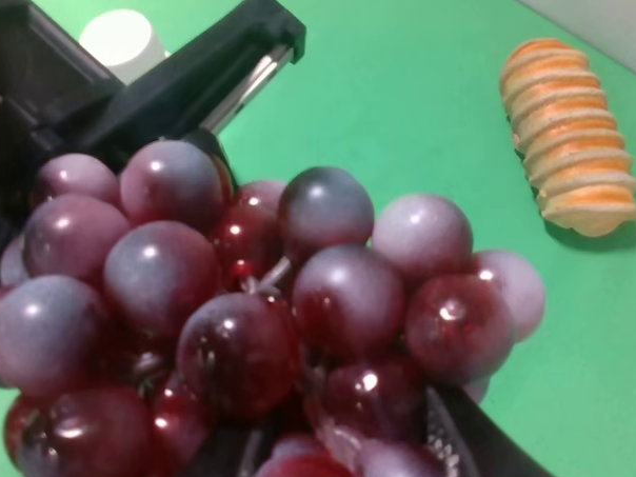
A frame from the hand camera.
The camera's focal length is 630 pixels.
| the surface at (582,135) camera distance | 15.0 inches |
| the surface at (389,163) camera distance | 16.9 inches |
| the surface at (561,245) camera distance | 15.6 inches |
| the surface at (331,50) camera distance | 18.7 inches |
